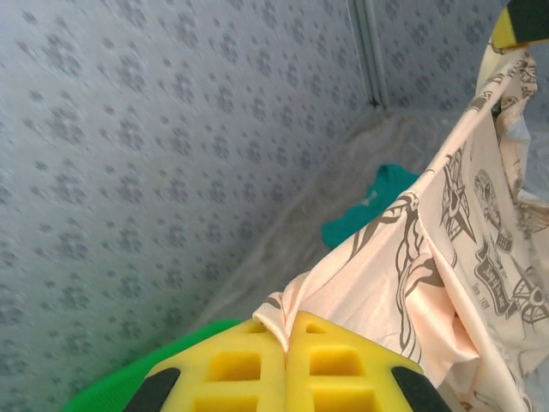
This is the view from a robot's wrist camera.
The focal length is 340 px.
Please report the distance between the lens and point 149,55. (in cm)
49.4 centimeters
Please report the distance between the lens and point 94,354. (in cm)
56.8 centimeters
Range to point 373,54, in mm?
863 millimeters
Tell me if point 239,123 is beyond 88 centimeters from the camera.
no
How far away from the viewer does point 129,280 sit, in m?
0.577 meters
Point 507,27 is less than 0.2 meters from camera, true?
no
